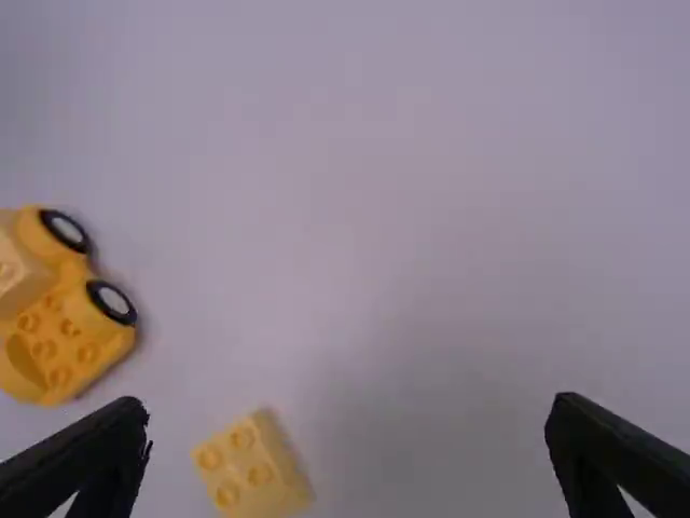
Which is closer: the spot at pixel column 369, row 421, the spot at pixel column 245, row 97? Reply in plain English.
Of the spot at pixel column 369, row 421 and the spot at pixel column 245, row 97, nearest the camera position is the spot at pixel column 369, row 421.
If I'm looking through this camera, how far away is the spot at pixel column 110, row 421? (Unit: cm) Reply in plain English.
The distance from the camera to the spot at pixel column 110, row 421 comes out to 8.1 centimetres.
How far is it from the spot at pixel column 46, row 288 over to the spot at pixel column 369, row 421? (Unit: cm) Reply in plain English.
The direct distance between the spot at pixel column 46, row 288 and the spot at pixel column 369, row 421 works out to 16.5 centimetres.
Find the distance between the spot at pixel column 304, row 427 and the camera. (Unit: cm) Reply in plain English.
From the lens, the spot at pixel column 304, row 427 is about 19.9 centimetres away.
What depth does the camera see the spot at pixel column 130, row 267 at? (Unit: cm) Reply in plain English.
The estimated depth of the spot at pixel column 130, row 267 from the camera is 22.5 centimetres.
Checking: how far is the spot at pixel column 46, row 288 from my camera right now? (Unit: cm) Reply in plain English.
From the viewpoint of this photo, the spot at pixel column 46, row 288 is 19.9 centimetres away.
